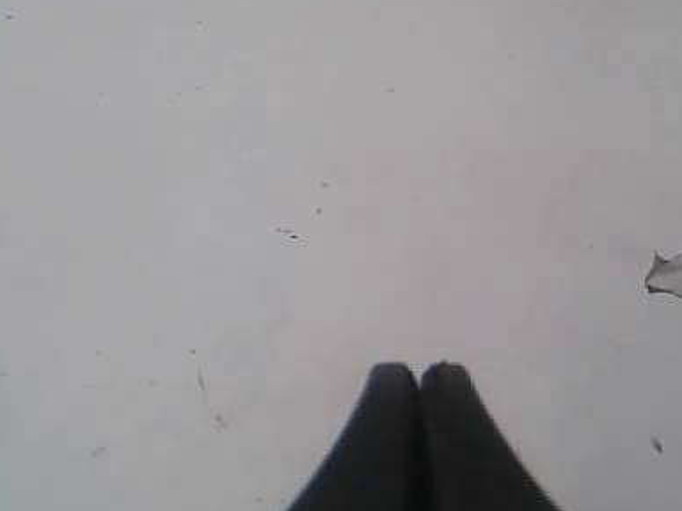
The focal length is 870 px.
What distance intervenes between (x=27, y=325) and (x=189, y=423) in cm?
7.1

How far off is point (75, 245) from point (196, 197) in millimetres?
47

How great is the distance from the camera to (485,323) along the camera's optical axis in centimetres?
29.5

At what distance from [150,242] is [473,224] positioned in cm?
12.0

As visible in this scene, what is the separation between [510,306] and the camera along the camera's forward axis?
0.984 feet

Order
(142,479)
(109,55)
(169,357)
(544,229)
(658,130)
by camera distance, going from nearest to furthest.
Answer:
(142,479), (169,357), (544,229), (658,130), (109,55)

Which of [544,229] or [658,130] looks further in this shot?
[658,130]

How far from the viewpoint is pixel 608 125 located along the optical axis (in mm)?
367

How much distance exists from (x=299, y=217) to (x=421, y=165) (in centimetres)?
5.7

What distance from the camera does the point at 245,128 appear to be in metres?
0.374

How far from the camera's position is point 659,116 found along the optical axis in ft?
1.211

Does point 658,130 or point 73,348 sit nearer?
point 73,348

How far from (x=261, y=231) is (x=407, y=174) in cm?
6.4

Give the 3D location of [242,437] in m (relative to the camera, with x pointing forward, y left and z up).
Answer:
(0.270, 0.029, -0.054)

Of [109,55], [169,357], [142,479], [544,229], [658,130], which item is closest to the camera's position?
[142,479]

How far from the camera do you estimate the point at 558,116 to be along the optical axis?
37.3cm

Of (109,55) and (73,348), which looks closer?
(73,348)

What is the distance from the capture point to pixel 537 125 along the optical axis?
36.8 cm

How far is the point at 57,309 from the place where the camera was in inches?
12.17

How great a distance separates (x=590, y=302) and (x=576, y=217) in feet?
0.140

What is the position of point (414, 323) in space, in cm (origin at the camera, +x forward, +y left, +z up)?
(29.6, -2.5, -2.3)

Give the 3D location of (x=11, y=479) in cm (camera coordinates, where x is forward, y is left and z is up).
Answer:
(26.5, 9.3, -6.4)

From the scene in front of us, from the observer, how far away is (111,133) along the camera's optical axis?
376 millimetres
